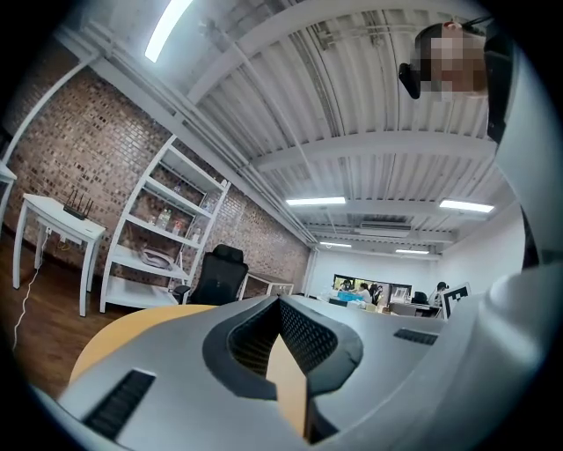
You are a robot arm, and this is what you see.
Operator: how far away is the spot at (337,122) from the camera in this shot
Measure in feet. Return JSON.
Robot: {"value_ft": 4.8}
Operator: From the spot at (228,290), how far is the spot at (337,122)? Measure in feet. Return JSON.
Robot: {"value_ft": 8.0}
Operator: Who's closer to the camera, the spot at (399,235) or the spot at (329,172)? Return JSON.
Robot: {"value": "spot at (329,172)"}
Operator: In this image, which is closer: the spot at (228,290) or the spot at (230,125)? Return JSON.
Robot: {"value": "spot at (228,290)"}
Operator: I need to know which is nearer the camera, the spot at (219,140) or the spot at (382,217). Return JSON.
Robot: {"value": "spot at (219,140)"}
Operator: How far do you reckon the spot at (382,217) is from the spot at (329,172)? Measure in feet. Return JSON.
Robot: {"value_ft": 7.3}
Operator: How far from the spot at (230,125) is the spot at (399,235)? Measure in feet. Return JSON.
Robot: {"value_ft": 15.9}
